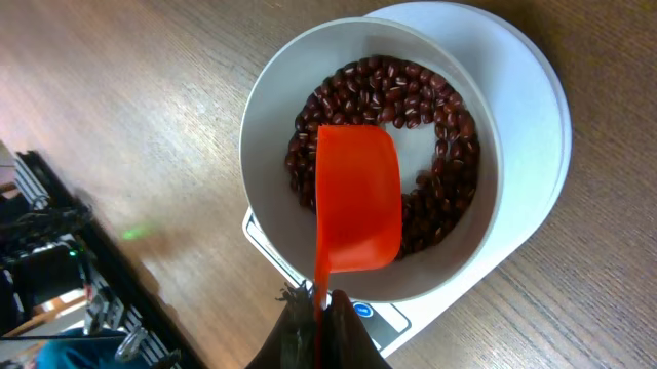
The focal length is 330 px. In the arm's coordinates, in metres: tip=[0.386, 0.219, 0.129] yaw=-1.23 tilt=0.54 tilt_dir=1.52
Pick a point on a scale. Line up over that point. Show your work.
Scale: pixel (503, 59)
Spot straight below the gripper: (408, 219)
Error right in the picture ≈ 0.034 m
Error up in the picture ≈ 0.075 m
Picture right, in the arm's axes = (cos(yaw), sin(yaw)) = (cos(-1.23), sin(-1.23)) = (0.334, -0.942)
Picture up, in the arm's axes = (-sin(yaw), cos(yaw)) = (0.942, 0.334)
Move = error right × picture right + error up × picture up = 0.034 × (0.334, -0.942) + 0.075 × (0.942, 0.334) = (0.082, -0.007) m
New position = tip + move = (0.386, 0.219) + (0.082, -0.007) = (0.468, 0.212) m
Length of the move = √(0.082² + (-0.007)²) = 0.082 m
Lined up before moving (within 0.02 m)? 0.082 ≥ 0.02, so no
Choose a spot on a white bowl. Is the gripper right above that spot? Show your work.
White bowl: pixel (350, 39)
Spot straight below the gripper: (408, 219)
Error right in the picture ≈ -0.024 m
Error up in the picture ≈ 0.083 m
Picture right, in the arm's axes = (cos(yaw), sin(yaw)) = (cos(-1.23), sin(-1.23)) = (0.334, -0.942)
Picture up, in the arm's axes = (-sin(yaw), cos(yaw)) = (0.942, 0.334)
Move = error right × picture right + error up × picture up = -0.024 × (0.334, -0.942) + 0.083 × (0.942, 0.334) = (0.070, 0.050) m
New position = tip + move = (0.386, 0.219) + (0.070, 0.050) = (0.456, 0.269) m
Length of the move = √(0.070² + 0.050²) = 0.086 m
Lined up (within 0.02 m)? 0.086 ≥ 0.02, so no
